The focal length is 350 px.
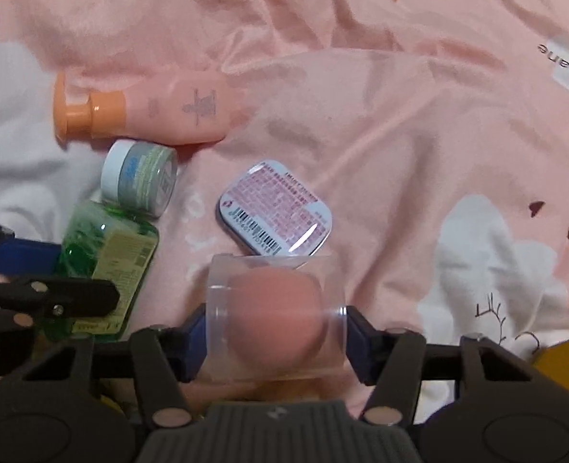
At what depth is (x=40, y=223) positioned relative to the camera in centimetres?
16.6

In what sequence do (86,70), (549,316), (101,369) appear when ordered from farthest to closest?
(549,316) → (86,70) → (101,369)

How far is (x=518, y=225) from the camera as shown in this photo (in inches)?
7.70

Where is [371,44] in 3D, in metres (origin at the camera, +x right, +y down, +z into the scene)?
(0.064, -0.136, 0.231)

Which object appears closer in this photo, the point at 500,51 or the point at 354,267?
the point at 354,267

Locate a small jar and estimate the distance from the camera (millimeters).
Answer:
(140,178), 176 millimeters

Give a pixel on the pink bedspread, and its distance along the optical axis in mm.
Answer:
(333, 72), 218 mm

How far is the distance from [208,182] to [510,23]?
15.73 inches

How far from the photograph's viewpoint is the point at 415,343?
0.293 feet

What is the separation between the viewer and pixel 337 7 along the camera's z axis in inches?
9.10

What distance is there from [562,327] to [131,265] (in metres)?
0.29

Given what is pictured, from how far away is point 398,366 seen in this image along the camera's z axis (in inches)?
3.02

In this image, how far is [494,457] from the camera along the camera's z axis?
42 millimetres

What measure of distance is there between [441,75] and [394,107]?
0.05 m

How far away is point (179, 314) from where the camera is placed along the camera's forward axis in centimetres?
18.1

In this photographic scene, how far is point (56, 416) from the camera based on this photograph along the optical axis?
0.05 m

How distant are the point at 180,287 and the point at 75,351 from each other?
0.355 feet

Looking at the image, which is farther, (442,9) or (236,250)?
(442,9)

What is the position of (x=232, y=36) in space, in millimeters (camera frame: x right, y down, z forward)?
(-35, -133, 219)

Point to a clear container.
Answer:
[272,318]
